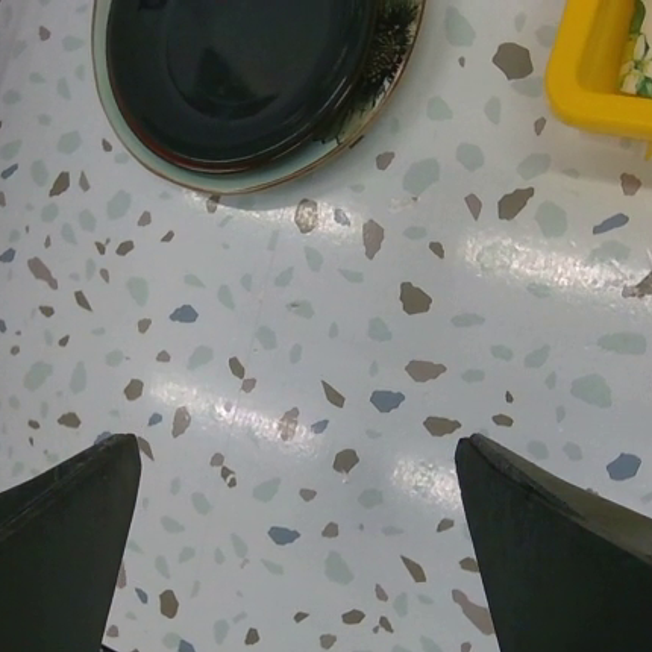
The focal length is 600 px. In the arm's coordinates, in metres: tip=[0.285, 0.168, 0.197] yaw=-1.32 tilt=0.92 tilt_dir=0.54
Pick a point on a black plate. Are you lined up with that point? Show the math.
Black plate: at (222, 84)
Where the gripper would land if lowered vertically: (418, 403)
Gap right in the picture ~ -0.101 m
Gap up in the picture ~ 0.174 m
Picture right, in the arm's axes = (cos(yaw), sin(yaw)) = (cos(-1.32), sin(-1.32)) = (0.248, -0.969)
Picture up, in the arm's axes = (-sin(yaw), cos(yaw)) = (0.969, 0.248)
Move = gap right * picture right + gap up * picture up = -0.101 * (0.248, -0.969) + 0.174 * (0.969, 0.248) = (0.144, 0.141) m
Goal = tip + move = (0.285, 0.168) + (0.144, 0.141) = (0.429, 0.309) m
Length of the move = sqrt(0.144**2 + 0.141**2) = 0.202 m
Lined up (within 0.02 m)? 0.202 >= 0.02, so no
